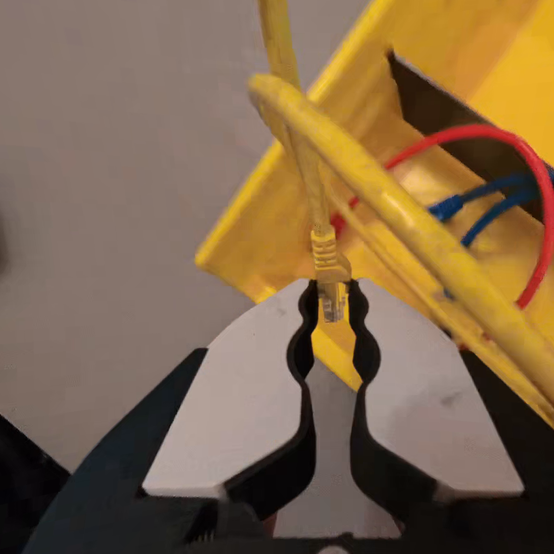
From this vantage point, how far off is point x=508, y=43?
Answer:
23 cm
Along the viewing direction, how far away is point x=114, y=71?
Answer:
34 cm
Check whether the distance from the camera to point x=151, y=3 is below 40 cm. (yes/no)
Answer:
yes
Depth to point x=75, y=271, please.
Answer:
36 cm
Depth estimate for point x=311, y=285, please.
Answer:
12 cm
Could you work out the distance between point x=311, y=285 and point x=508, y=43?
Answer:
23 cm
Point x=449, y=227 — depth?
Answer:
24 cm
